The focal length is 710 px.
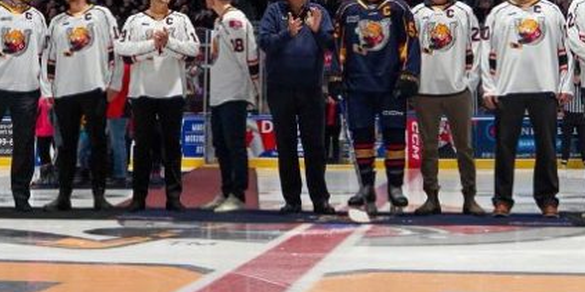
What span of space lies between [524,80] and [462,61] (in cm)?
43

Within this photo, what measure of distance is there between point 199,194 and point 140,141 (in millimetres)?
1382

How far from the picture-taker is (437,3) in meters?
4.88

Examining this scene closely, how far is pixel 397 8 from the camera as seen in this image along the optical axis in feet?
15.2

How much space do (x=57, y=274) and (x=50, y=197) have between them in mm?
3947

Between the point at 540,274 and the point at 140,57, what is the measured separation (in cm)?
318

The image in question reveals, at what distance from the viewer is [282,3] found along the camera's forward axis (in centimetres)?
489

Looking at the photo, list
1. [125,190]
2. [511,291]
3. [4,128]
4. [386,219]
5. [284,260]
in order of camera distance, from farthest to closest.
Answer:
[4,128], [125,190], [386,219], [284,260], [511,291]

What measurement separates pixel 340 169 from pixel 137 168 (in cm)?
603

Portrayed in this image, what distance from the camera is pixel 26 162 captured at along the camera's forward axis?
5.16 metres

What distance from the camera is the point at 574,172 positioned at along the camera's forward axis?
34.3ft

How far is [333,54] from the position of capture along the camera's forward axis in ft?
15.8

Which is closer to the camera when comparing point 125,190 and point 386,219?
point 386,219

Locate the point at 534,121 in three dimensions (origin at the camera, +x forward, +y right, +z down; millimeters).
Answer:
(4597, 1564, -165)

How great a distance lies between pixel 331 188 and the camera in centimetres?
739

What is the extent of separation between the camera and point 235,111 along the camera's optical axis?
4.92m

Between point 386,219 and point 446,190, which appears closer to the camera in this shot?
point 386,219

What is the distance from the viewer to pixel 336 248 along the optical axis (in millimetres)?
3346

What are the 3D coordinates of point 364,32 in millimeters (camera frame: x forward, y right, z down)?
(4656, 477, -751)

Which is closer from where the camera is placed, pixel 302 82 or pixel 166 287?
pixel 166 287

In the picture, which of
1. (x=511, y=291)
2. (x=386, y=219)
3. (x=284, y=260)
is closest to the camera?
(x=511, y=291)

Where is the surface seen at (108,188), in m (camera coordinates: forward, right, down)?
(7.15, -1.81, 0.41)

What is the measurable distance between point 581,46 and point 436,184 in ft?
4.30
